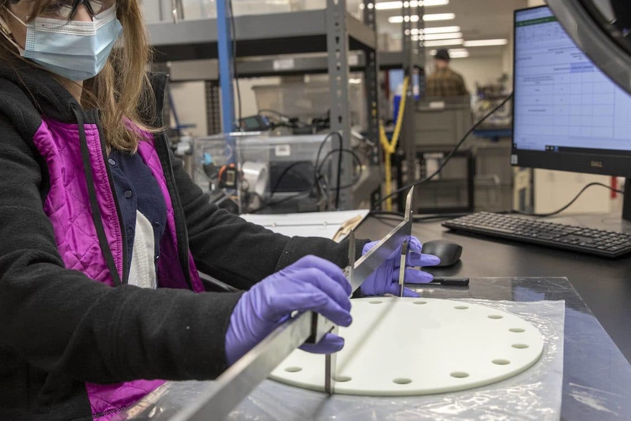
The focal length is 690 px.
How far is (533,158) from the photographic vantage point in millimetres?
1640

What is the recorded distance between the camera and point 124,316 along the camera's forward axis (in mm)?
595

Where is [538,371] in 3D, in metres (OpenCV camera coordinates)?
(0.23, 0.16, 0.71)

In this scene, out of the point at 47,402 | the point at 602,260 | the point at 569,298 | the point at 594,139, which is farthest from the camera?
the point at 594,139

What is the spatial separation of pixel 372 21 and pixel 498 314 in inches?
91.8

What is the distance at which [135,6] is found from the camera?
1032 millimetres

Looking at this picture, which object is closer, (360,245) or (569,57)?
(360,245)

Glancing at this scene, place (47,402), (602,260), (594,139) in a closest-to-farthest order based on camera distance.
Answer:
(47,402) < (602,260) < (594,139)

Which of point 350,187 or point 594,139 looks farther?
point 350,187

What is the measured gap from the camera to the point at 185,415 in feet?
1.14

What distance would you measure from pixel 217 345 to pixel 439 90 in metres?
6.25

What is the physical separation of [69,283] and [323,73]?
317 cm

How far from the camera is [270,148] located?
2045 mm

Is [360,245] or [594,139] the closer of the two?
[360,245]

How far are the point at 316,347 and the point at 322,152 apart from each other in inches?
56.4

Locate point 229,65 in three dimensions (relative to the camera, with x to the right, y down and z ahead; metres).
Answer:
(-0.25, -0.41, 1.94)

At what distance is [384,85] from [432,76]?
963mm

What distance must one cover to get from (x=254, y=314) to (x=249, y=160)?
145cm

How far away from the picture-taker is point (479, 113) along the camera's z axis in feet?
19.3

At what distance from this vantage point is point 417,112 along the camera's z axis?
474 centimetres

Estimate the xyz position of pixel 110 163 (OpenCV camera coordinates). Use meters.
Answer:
(-0.27, -0.06, 0.90)

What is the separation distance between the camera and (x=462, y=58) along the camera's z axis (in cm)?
2011

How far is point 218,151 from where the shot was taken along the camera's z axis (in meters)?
1.93
